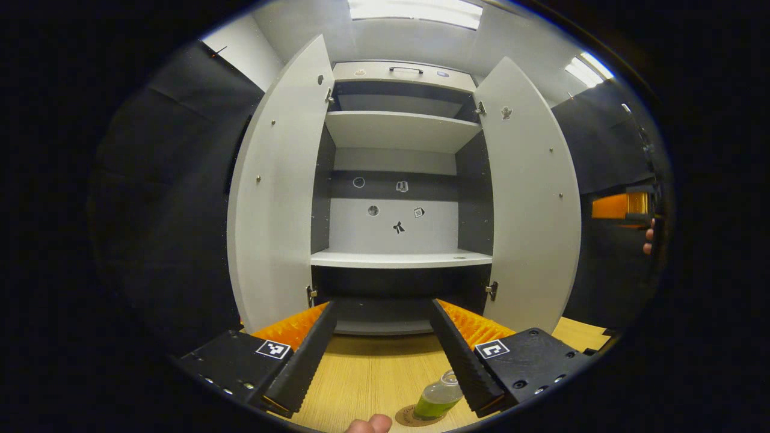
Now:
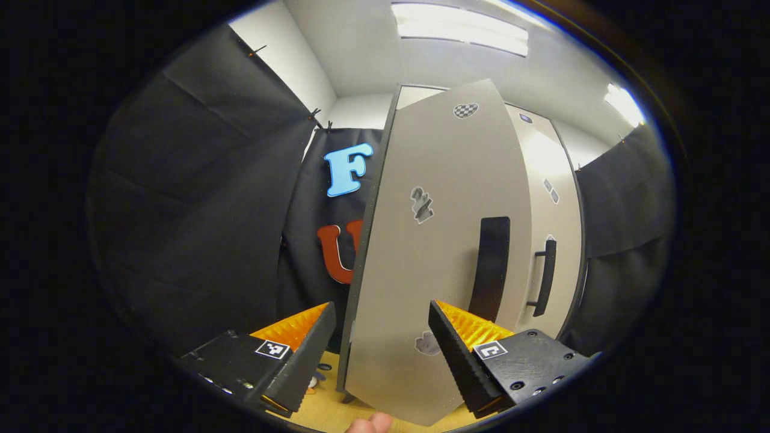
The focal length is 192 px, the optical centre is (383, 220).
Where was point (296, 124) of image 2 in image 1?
[251, 104]
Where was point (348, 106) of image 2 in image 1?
hidden
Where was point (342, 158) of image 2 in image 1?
hidden
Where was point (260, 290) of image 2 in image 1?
hidden
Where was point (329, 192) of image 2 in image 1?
hidden
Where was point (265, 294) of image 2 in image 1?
hidden
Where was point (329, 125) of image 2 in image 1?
hidden
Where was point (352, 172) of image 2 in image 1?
hidden
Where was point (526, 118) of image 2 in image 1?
[443, 74]
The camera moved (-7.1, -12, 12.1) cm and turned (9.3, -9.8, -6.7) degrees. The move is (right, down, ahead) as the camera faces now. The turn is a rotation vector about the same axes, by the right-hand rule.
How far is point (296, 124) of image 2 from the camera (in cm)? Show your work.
Match in image 1: (251, 104)
Lens distortion: too large to triangulate
Depth ~ 83.9 cm
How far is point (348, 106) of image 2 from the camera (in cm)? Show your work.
Match in image 1: hidden, so can't triangulate
Depth ~ 172.4 cm
